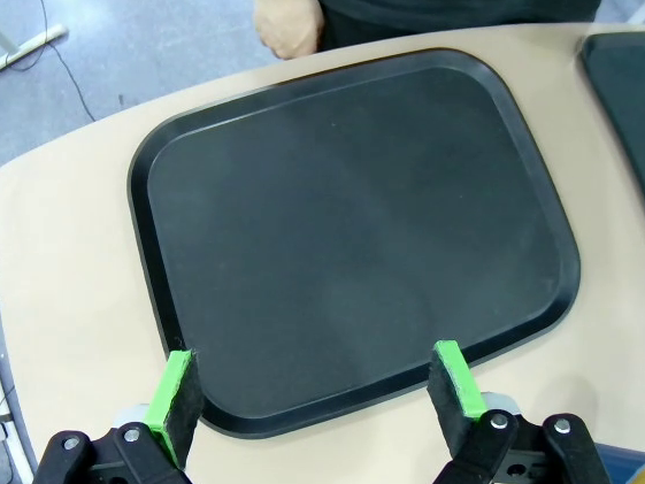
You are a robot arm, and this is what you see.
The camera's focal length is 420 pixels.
From the lens, the spot at pixel (593,427) is about 0.30 metres away.
The direct distance between the spot at pixel (110,130) and the spot at pixel (300,422) works out to 0.29 metres.
Between the spot at pixel (110,130) and the spot at pixel (75,396), the one that comes first in depth is the spot at pixel (75,396).
